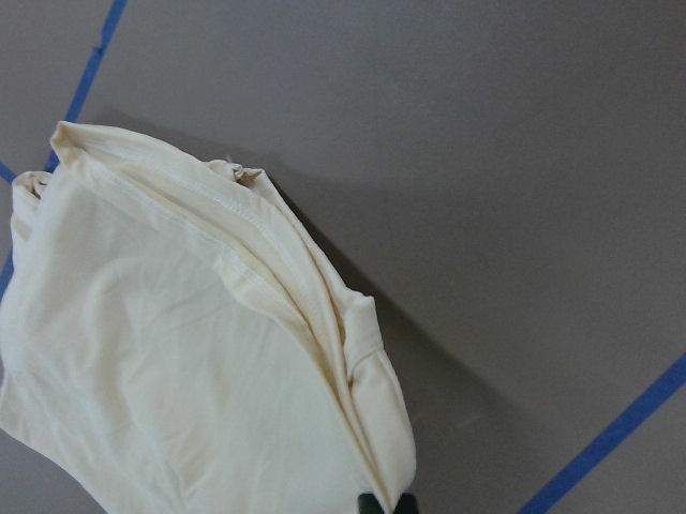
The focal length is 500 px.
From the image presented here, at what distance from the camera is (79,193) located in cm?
32.5

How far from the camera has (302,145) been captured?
11.62 inches

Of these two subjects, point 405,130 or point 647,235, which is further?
point 405,130

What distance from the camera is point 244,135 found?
12.11 inches

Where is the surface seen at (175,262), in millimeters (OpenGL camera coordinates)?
(-108, -5, -318)

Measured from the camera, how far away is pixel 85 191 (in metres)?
0.323

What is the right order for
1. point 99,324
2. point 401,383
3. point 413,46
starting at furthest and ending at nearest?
1. point 99,324
2. point 401,383
3. point 413,46

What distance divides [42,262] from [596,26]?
0.367m

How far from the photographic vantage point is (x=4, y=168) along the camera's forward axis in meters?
0.377

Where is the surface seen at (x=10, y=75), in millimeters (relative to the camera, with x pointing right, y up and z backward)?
(-246, 133, -363)

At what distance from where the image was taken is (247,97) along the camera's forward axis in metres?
0.304

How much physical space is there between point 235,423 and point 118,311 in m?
0.113

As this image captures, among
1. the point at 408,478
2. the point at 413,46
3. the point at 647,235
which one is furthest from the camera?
the point at 413,46

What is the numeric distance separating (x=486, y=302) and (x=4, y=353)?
0.351 m

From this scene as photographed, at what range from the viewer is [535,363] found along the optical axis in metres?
0.266

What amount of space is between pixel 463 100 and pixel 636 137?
0.085m

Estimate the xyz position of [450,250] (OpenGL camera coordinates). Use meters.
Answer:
(0.059, 0.003, -0.274)

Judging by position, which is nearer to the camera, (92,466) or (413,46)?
(413,46)

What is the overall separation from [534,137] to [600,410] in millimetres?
146

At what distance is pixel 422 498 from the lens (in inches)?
11.76

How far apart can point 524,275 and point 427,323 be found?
0.196 ft

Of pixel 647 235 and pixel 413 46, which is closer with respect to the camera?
pixel 647 235

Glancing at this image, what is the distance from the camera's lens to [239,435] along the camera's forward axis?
0.317 meters
